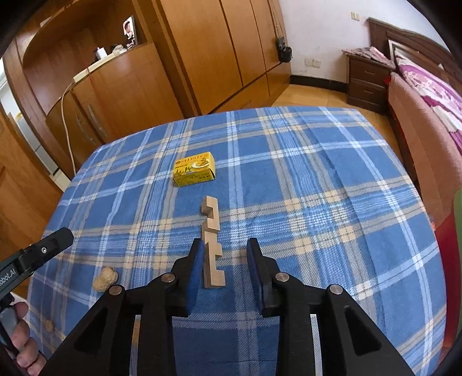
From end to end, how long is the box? 4.5cm
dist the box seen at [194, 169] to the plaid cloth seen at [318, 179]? 11.9cm
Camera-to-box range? 17.1cm
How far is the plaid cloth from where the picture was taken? 15.1cm
